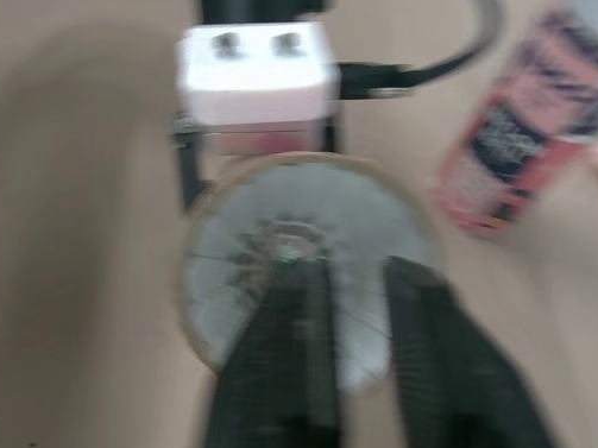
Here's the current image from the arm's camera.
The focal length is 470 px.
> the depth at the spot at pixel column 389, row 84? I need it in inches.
7.0 inches.
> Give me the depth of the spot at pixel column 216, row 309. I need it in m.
0.112 metres.
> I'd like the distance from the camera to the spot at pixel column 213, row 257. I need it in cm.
11.1 centimetres.
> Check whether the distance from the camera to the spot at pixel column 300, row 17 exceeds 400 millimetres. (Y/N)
N.
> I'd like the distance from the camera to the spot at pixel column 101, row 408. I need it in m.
0.206 metres.
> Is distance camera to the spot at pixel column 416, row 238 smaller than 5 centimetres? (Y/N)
N.
